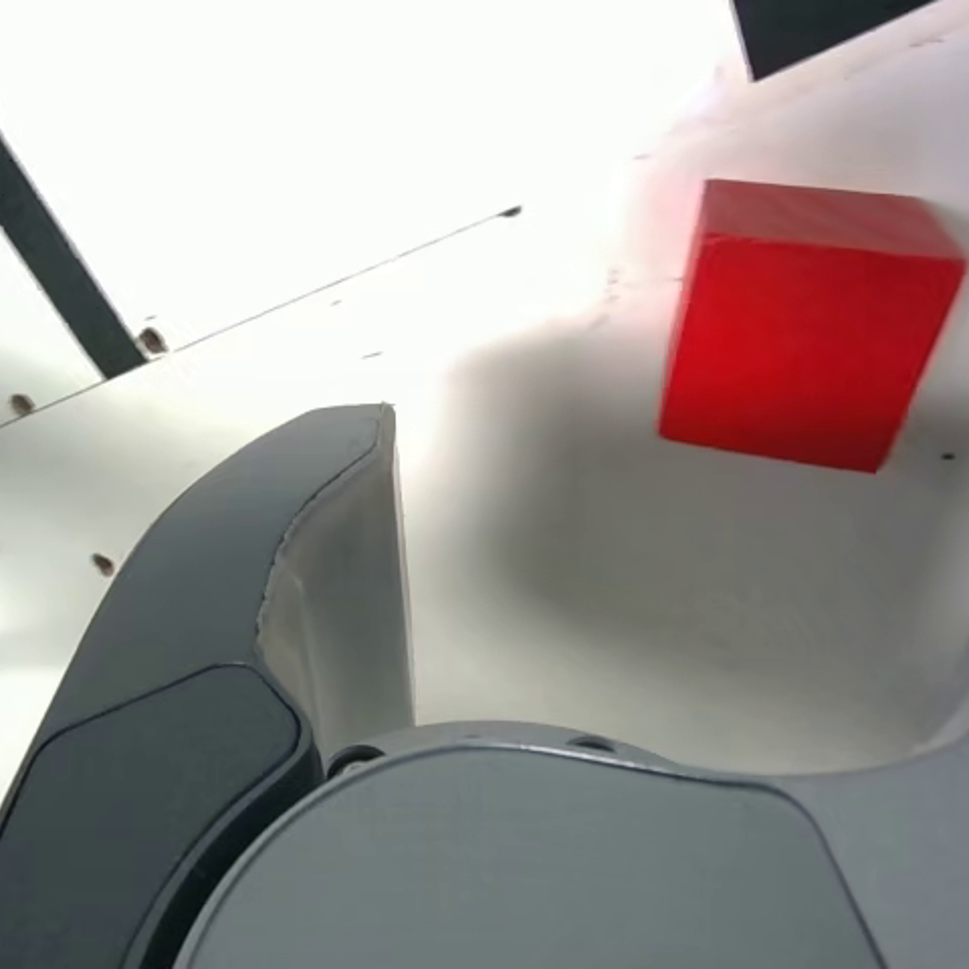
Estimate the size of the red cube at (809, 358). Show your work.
Physical span ≈ 5.3 cm
Edges: (793, 458), (838, 189)
Span in pixels = √((838 − 793)² + (458 − 189)²) = 273 px
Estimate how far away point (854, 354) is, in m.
0.132
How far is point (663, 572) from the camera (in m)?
0.217
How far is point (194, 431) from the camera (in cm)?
24.4
